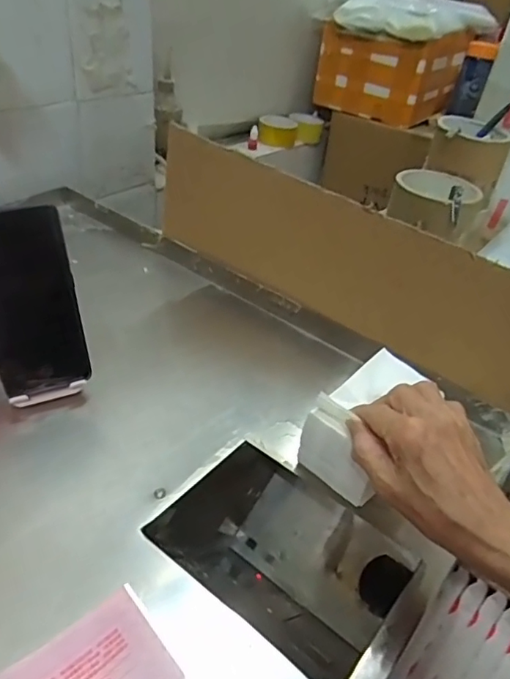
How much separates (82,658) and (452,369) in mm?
396

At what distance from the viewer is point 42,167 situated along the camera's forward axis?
0.78 metres

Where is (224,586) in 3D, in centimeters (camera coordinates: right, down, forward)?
(-2.6, 21.5, 47.0)

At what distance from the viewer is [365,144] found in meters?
1.27

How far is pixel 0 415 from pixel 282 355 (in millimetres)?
292

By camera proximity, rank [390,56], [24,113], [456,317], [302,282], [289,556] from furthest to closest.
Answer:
[390,56] → [24,113] → [302,282] → [289,556] → [456,317]

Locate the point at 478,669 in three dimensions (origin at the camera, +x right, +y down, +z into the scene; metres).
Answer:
(0.172, 0.254, 0.415)

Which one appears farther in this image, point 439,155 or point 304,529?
point 439,155

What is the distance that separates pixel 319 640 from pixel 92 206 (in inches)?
25.16

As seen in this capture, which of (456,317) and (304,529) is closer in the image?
(456,317)

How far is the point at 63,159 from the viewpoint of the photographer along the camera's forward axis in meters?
0.81

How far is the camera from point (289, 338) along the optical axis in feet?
2.05

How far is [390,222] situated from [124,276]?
342mm

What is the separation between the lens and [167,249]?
28.38 inches

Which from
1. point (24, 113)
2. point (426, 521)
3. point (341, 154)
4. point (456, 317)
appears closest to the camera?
point (426, 521)

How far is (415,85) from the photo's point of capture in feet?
3.73

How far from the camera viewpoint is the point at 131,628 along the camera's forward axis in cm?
34.5

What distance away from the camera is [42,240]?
46.5 cm

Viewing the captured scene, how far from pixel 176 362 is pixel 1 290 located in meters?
0.19

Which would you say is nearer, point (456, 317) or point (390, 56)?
point (456, 317)

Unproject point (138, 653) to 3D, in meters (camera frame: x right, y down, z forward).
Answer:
(-0.072, 0.195, 0.336)

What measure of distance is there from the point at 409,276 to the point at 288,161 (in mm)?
869

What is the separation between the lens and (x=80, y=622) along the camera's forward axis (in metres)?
0.35
